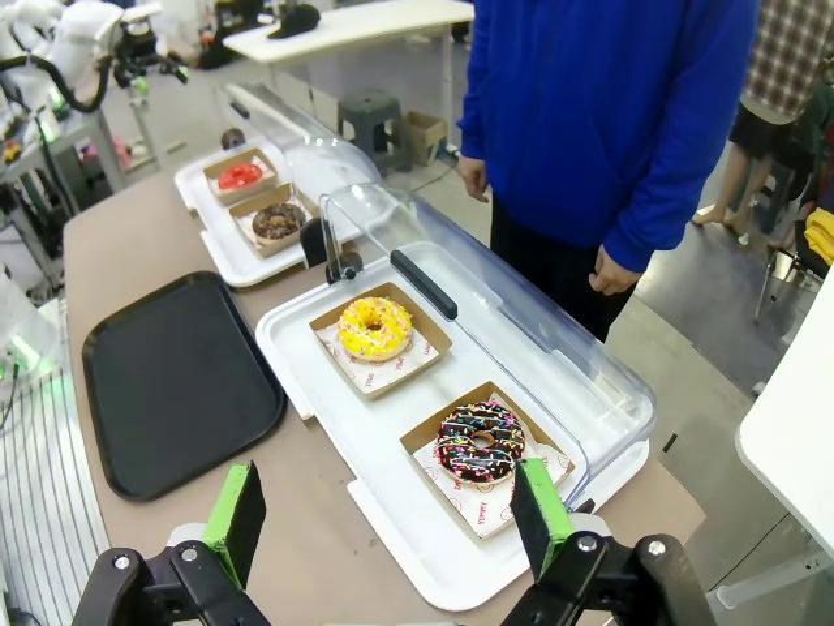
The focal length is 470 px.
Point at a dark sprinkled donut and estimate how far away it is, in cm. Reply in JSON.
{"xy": [485, 420], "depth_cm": 49.0}
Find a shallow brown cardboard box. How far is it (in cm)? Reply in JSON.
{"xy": [424, 325], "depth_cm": 60.5}
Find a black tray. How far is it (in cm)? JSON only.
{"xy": [184, 390], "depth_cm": 57.7}
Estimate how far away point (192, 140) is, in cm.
320.7
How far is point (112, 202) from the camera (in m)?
0.925
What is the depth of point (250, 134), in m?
0.988
